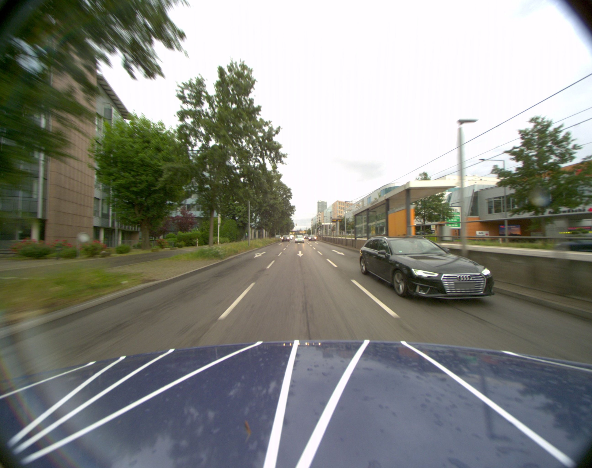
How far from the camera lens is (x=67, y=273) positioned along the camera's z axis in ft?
19.1

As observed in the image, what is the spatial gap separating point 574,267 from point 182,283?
10.3 m

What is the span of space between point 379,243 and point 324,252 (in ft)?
37.6

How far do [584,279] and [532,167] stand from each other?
90.9ft

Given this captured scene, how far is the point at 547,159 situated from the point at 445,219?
21.7 meters

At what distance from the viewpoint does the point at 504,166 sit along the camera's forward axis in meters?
26.2

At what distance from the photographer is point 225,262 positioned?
13.1m

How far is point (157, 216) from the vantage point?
22169 millimetres

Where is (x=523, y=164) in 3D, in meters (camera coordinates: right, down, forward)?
(23.88, -7.55, 21.91)

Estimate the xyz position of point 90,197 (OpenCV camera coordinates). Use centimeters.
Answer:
(-2409, -446, 2419)

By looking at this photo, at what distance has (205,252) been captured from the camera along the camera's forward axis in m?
13.8

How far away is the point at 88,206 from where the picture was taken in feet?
78.0

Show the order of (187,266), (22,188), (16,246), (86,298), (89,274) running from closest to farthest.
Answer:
1. (22,188)
2. (86,298)
3. (89,274)
4. (187,266)
5. (16,246)

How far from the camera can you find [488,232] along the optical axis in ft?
149

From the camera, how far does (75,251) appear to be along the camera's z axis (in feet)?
46.5

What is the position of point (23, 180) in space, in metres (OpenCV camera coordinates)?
(-5.55, -1.14, 4.22)

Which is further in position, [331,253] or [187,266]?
[331,253]

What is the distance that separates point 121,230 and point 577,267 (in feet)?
143

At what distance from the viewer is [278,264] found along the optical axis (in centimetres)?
1206

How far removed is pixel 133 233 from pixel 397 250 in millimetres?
44910

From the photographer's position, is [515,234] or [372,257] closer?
[372,257]

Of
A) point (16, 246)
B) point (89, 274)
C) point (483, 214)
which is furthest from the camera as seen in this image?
point (483, 214)

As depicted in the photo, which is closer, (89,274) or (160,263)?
(89,274)
